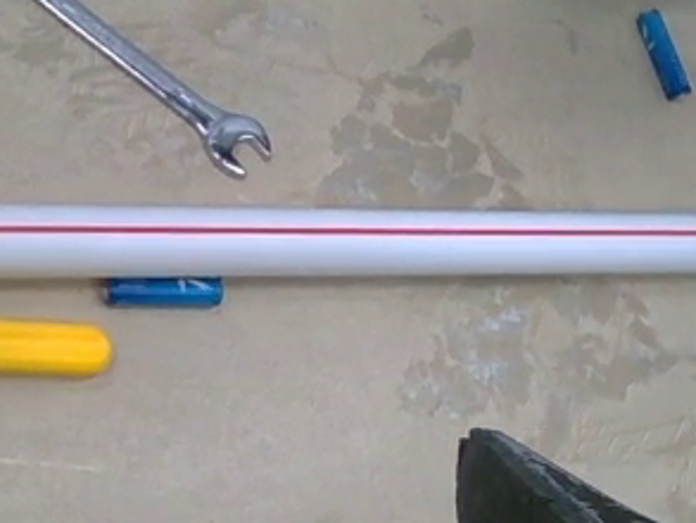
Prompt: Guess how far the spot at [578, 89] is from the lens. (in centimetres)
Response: 47.7 centimetres

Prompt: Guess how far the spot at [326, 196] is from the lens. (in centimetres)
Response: 40.9 centimetres

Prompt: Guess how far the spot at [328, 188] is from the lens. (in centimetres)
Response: 41.0 centimetres

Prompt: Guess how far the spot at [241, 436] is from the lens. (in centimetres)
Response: 36.6 centimetres

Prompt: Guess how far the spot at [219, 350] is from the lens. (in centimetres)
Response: 37.1 centimetres

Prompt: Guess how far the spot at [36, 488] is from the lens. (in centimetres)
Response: 33.1 centimetres

